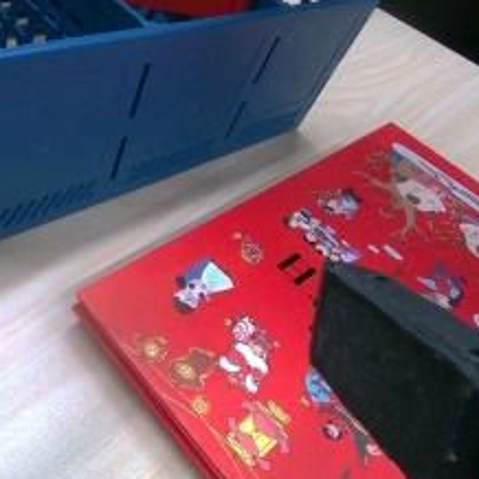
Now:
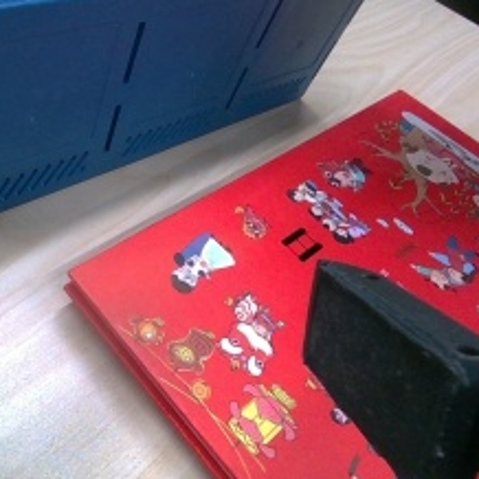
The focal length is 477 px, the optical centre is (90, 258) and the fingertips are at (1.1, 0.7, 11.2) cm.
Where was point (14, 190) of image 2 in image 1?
[26, 214]
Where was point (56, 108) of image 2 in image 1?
[67, 141]
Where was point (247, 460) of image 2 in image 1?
[244, 472]
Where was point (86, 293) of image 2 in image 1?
[93, 312]
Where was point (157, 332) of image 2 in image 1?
[159, 350]
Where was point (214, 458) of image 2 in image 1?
[213, 470]
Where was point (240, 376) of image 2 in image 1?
[238, 393]
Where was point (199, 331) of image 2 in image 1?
[199, 349]
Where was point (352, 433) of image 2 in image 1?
[344, 448]
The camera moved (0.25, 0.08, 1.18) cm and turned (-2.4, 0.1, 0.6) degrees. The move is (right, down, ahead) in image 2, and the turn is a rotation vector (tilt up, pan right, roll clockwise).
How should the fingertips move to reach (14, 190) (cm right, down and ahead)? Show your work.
Match in image 1: (26, 214)
Lens distortion: small
With the camera's turn undone = (26, 214) rotated by (2.4, -0.1, -0.6) degrees = (24, 194)
Parallax in x = 24 - 14 = 10 px
Pixels from centre = 24 - 90 = -66 px
Depth = (focal length * move right - pixels from centre * move ahead) / parallax = (477 * 0.25 - (-66) * 1.18) / 10 = (119.25 - (-77.88)) / 10 = 197.13 / 10 = 19.7 cm
Right of the camera = (x - centre x) * depth / focal length = (14 - 90) * 19.7 / 477 = -3.1 cm
Down from the camera = (y - centre y) * depth / focal length = (190 - 258) * 19.7 / 477 = -2.8 cm
From the fingertips = (right, down, depth) - fingertips = (-3.1, -2.8, 19.7) - (1.1, 0.7, 11.2) = (-4.2, -3.5, 8.5) cm
Would the fingertips close on that exact spot? no
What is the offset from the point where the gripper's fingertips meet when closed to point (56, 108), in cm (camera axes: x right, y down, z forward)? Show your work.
Match in image 1: (67, 141)
Lens distortion: small
With the camera's turn undone = (67, 141) rotated by (2.4, -0.1, -0.6) degrees = (65, 120)
Parallax in y = 120 - 108 = 12 px
Pixels from centre = 120 - 258 = -138 px
Depth = (focal length * move down - pixels from centre * move ahead) / parallax = (477 * 0.08 - (-138) * 1.18) / 12 = (38.16 - (-162.84)) / 12 = 201 / 12 = 16.8 cm
Right of the camera = (x - centre x) * depth / focal length = (56 - 90) * 16.8 / 477 = -1.2 cm
Down from the camera = (y - centre y) * depth / focal length = (108 - 258) * 16.8 / 477 = -5.3 cm
From the fingertips = (right, down, depth) - fingertips = (-1.2, -5.3, 16.8) - (1.1, 0.7, 11.2) = (-2.3, -6.0, 5.6) cm
Would the fingertips close on that exact spot? no
